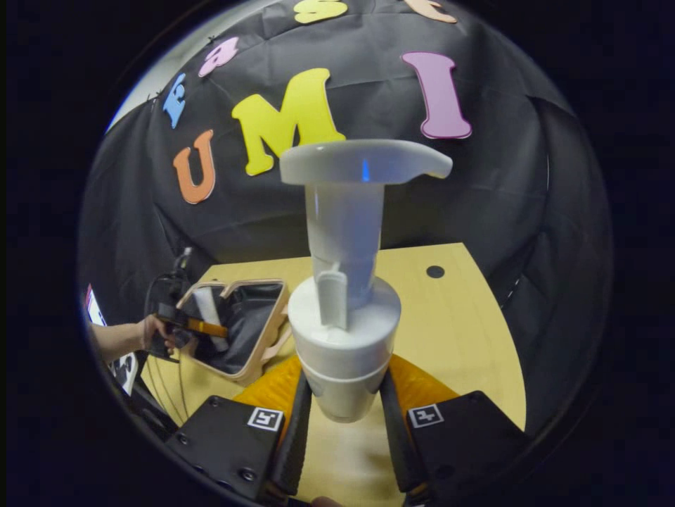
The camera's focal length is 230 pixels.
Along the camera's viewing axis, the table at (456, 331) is 44.8 cm out.
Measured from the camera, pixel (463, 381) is 33.3 cm away.
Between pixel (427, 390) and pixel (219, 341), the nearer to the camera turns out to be pixel (427, 390).
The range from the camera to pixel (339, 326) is 7.5 cm.
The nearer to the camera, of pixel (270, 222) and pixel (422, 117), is pixel (422, 117).
